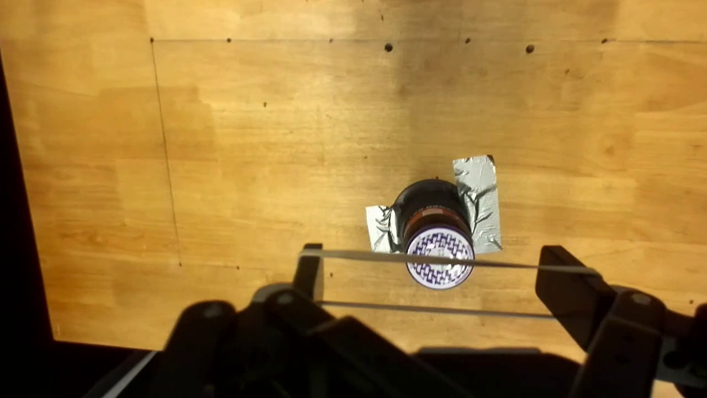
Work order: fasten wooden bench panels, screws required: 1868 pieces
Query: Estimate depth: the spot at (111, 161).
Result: In this image, the depth of the spot at (111, 161) is roughly 55.6 cm.
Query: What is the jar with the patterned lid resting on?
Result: It is resting on a wooden surface.
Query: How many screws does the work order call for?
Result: 1868 pieces
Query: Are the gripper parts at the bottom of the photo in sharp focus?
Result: No, the dark gripper parts at the bottom look blurry.
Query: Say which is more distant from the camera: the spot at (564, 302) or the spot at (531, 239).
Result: Of the spot at (564, 302) and the spot at (531, 239), the camera is farther from the spot at (531, 239).
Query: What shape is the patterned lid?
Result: The patterned lid is round.
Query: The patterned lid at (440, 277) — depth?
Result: Measured from the camera, the patterned lid at (440, 277) is 39.3 cm away.
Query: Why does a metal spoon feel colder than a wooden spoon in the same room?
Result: Metal conducts heat away from your hand faster than wood does.
